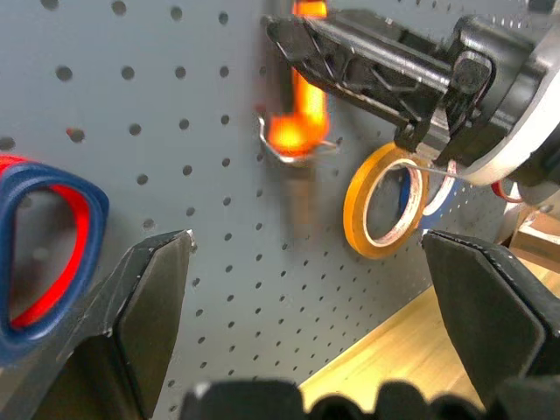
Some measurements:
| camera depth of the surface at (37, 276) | 0.147 m |
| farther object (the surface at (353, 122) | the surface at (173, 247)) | the surface at (353, 122) |
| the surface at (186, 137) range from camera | 0.175 m |
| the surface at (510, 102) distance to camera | 0.129 m |
